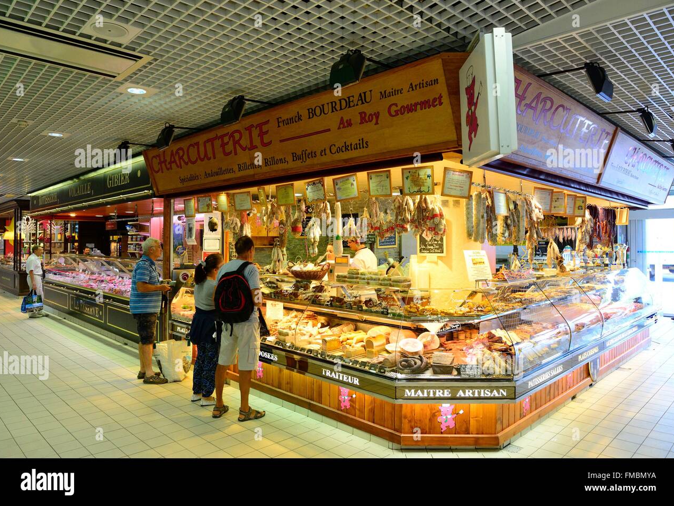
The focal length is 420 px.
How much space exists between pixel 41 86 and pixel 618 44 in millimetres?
6167

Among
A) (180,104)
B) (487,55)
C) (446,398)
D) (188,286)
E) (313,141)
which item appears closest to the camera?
(487,55)

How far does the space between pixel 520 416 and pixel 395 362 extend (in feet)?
4.63

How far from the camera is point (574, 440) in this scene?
4083mm

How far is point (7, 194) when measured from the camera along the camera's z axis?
1567cm

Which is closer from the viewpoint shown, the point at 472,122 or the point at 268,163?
the point at 472,122

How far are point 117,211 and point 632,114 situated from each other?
1209 cm

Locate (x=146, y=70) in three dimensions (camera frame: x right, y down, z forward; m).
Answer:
(-2.02, -1.93, 4.48)

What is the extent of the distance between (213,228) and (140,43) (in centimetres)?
416

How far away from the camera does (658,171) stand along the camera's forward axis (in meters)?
8.33

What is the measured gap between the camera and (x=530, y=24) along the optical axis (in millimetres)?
3521

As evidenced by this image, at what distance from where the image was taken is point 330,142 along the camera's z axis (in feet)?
14.9

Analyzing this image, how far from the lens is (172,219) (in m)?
7.69

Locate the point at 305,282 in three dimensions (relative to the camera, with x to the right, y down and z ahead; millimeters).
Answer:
(-417, 390, 5529)

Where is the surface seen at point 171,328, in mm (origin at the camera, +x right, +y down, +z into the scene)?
(-2653, 1213, 6746)

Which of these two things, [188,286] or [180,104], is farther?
[188,286]

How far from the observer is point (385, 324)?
4.47m

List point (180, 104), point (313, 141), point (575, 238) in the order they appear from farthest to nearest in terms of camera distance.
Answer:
point (575, 238)
point (180, 104)
point (313, 141)

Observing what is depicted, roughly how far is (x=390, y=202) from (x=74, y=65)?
4185 millimetres

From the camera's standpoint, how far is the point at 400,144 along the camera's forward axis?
3951mm

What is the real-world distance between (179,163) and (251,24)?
3.72 m

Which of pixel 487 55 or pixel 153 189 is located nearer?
pixel 487 55
